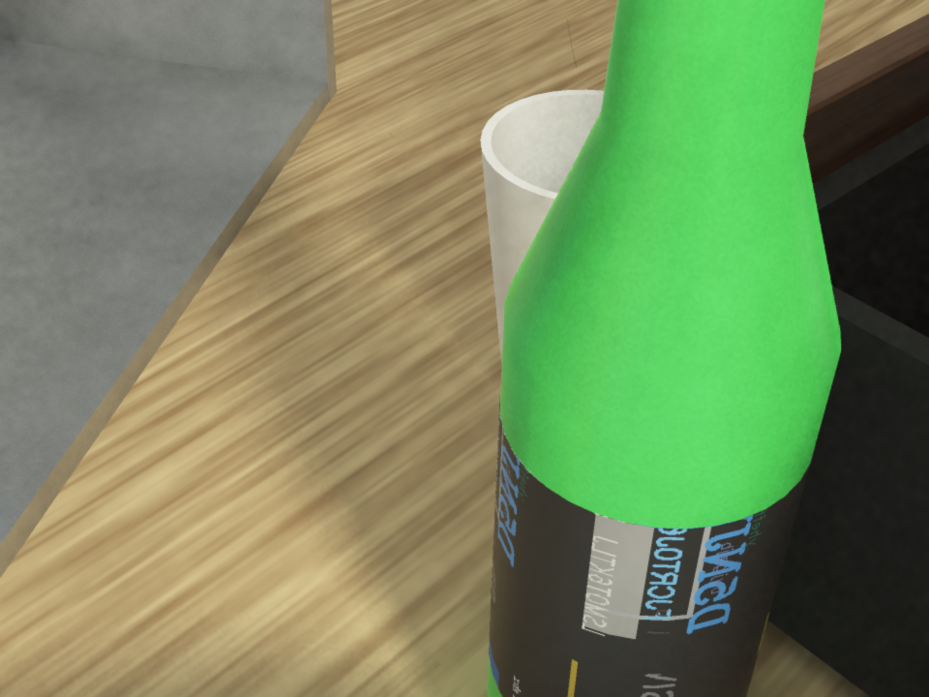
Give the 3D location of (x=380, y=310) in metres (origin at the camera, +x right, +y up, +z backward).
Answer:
(-0.030, 0.014, -0.445)

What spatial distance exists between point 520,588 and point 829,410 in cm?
8.7

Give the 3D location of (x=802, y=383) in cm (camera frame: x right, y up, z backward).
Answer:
(5.6, -0.6, -20.2)

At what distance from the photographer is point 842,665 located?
31.3cm

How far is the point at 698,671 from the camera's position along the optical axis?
24.1 cm

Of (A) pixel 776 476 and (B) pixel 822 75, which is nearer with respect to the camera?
(A) pixel 776 476

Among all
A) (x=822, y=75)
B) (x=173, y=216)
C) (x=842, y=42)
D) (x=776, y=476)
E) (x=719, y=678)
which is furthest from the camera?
(x=842, y=42)

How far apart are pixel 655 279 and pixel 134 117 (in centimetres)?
39.2

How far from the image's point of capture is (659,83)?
0.583 feet

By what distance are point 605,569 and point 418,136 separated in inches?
13.70

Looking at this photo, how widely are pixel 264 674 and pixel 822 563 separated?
14.6 cm

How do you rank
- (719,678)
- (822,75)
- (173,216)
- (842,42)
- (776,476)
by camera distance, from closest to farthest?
(776,476) → (719,678) → (822,75) → (173,216) → (842,42)

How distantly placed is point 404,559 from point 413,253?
0.15 m

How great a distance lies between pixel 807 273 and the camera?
7.75 inches

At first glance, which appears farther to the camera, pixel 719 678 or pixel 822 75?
pixel 822 75

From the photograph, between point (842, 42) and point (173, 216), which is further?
point (842, 42)

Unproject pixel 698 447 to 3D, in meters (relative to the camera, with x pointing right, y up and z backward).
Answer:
(0.038, -0.016, -0.200)

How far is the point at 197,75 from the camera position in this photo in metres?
0.56

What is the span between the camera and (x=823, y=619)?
31.1cm

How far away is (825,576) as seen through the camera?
303mm

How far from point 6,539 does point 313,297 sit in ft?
0.48

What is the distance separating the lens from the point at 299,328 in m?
0.44

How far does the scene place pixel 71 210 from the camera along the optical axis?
0.47 metres
